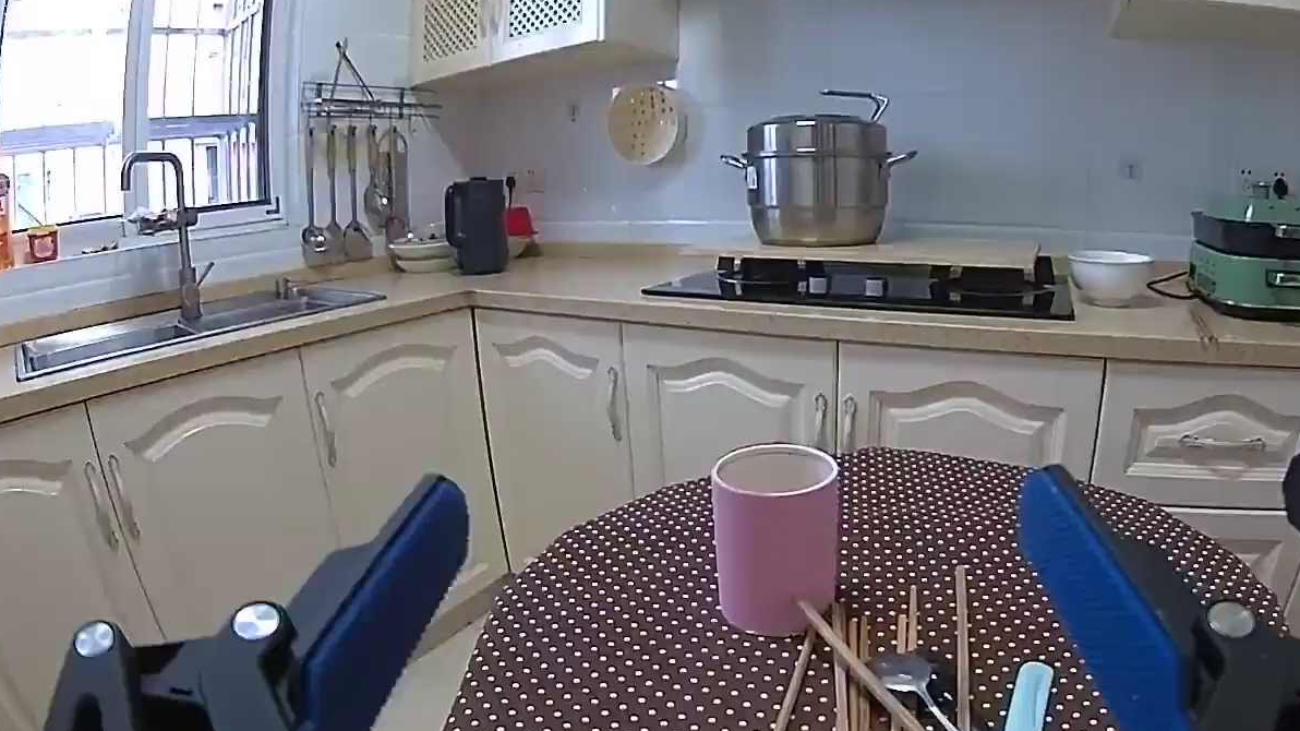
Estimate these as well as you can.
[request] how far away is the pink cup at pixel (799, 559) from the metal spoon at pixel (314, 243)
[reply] 174 cm
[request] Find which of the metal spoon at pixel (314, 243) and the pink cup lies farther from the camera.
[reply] the metal spoon
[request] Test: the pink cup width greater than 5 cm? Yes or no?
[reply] yes
